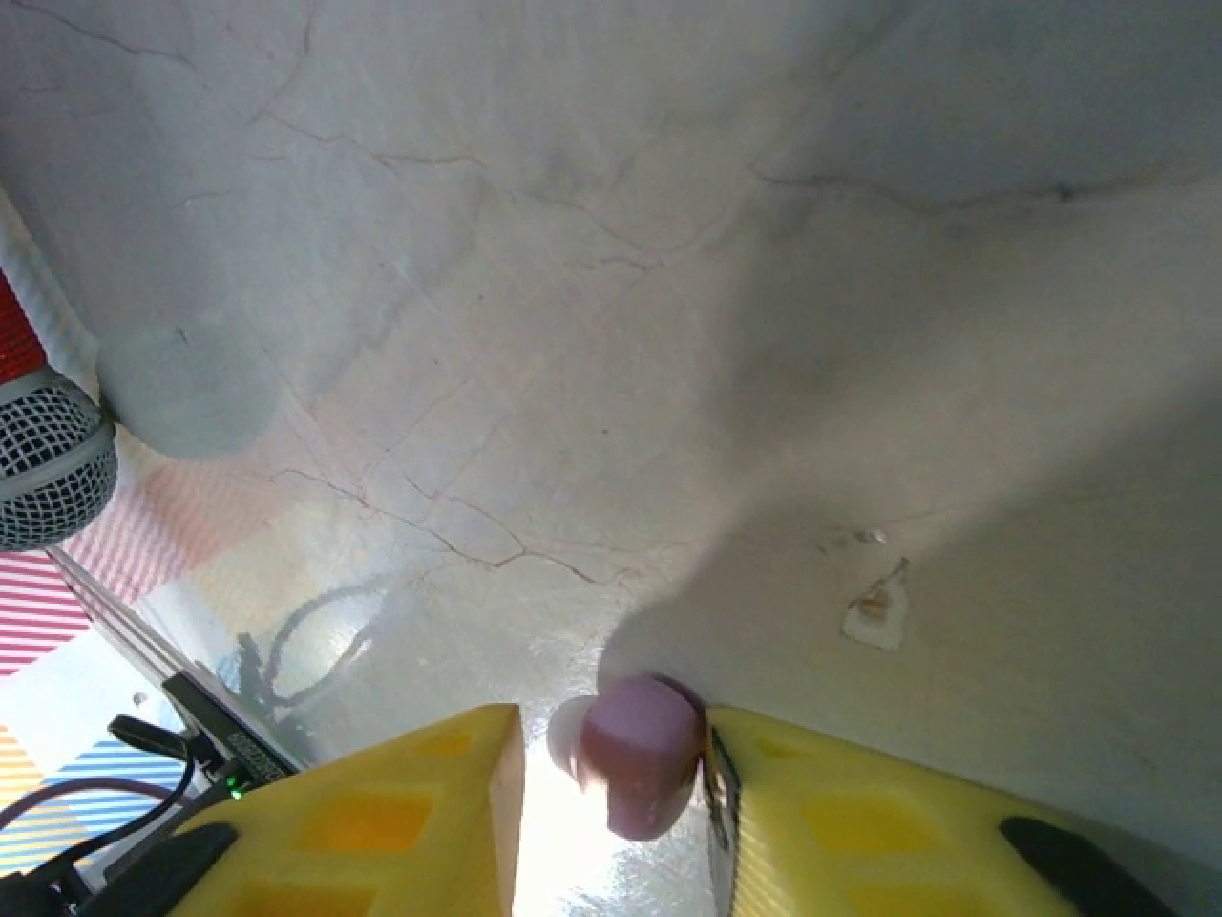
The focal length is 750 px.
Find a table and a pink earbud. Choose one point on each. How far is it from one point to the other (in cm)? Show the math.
Table: pixel (575, 287), depth ~ 7.1 cm
Pink earbud: pixel (648, 755), depth ~ 8.5 cm
Gap across the image ~ 5.0 cm
Depth gap = 8.5 - 7.1 = 1.4 cm
Distance = sqrt(gap across the image**2 + depth gap**2) = sqrt(5.0**2 + 1.4**2) = 5.2 cm
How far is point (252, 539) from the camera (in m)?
0.179
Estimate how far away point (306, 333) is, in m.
0.111
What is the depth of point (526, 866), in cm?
16.7
